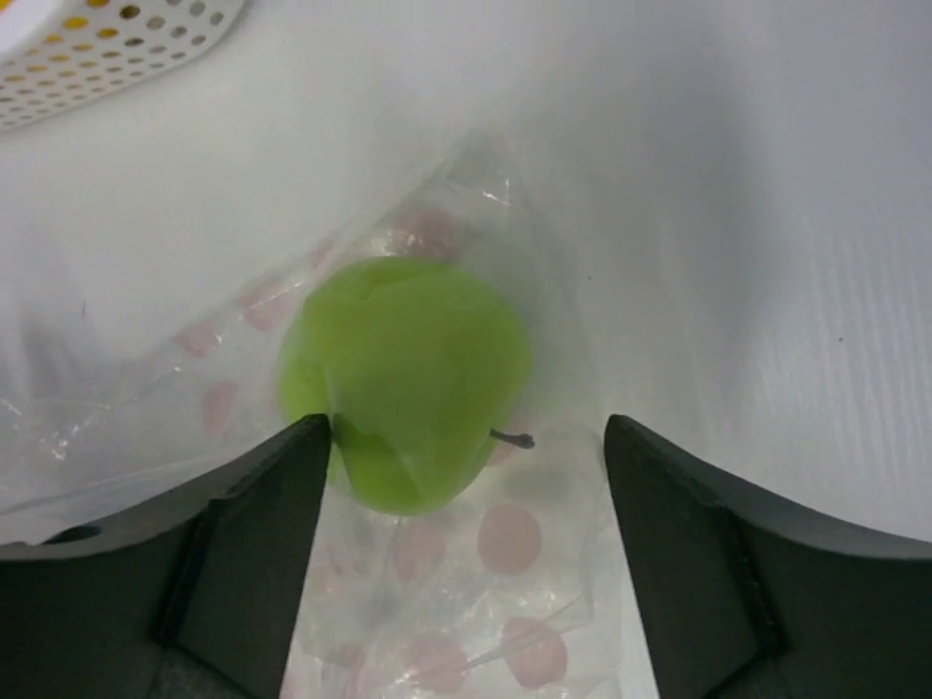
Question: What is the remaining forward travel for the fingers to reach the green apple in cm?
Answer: 2.0 cm

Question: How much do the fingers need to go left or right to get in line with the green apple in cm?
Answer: 1.7 cm left

